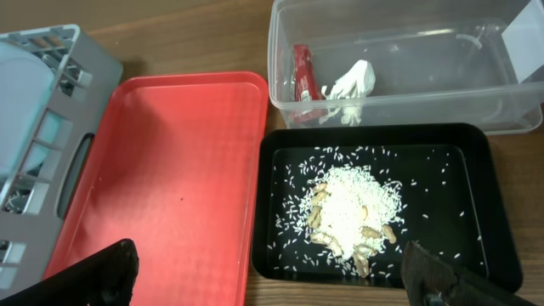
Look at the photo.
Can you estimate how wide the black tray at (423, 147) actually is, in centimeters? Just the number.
19.2
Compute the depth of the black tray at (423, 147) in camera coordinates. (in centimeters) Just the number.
36.3
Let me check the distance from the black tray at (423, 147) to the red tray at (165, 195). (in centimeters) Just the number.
37.1
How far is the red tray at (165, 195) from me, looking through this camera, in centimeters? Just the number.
41.3
